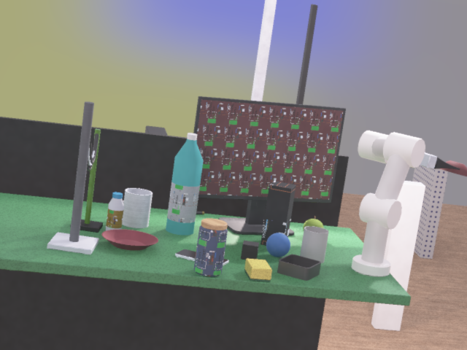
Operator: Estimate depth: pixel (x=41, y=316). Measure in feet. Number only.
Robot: 12.8
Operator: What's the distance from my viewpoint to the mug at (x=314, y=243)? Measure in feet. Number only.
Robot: 10.7
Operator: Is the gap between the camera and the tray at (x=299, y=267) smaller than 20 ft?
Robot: Yes
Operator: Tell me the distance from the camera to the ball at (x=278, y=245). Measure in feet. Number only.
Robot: 10.6
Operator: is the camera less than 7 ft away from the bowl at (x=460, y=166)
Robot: No
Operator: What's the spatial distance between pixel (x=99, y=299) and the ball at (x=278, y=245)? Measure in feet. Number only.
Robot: 3.1
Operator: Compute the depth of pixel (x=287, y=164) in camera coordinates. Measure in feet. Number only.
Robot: 11.7
